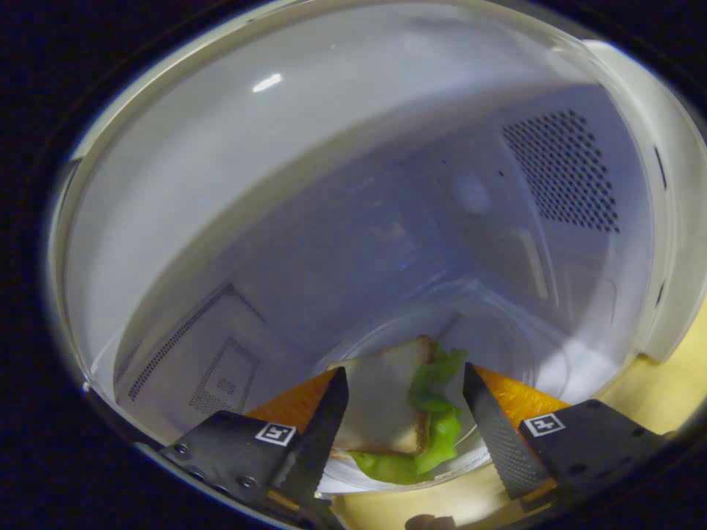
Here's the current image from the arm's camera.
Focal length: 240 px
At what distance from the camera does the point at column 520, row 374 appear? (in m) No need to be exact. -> 0.11 meters.
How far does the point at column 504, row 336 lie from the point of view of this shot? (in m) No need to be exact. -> 0.14 meters.
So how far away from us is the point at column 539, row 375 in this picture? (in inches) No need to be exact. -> 4 inches.
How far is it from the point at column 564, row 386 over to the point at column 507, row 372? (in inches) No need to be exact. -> 2 inches.
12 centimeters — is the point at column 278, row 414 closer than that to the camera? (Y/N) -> Y.
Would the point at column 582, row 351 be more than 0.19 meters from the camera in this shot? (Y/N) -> N.
